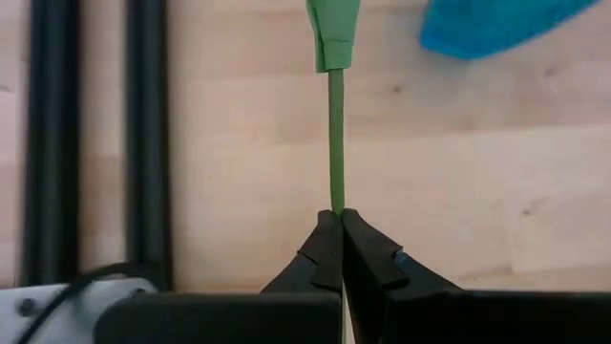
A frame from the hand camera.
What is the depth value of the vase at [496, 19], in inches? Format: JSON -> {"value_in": 6.4}
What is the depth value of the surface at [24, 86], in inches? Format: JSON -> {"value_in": 7.1}
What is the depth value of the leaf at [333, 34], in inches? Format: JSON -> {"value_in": 3.2}
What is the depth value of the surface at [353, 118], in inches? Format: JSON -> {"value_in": 7.8}
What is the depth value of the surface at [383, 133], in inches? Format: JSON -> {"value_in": 7.8}
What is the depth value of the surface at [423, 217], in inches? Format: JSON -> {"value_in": 7.6}
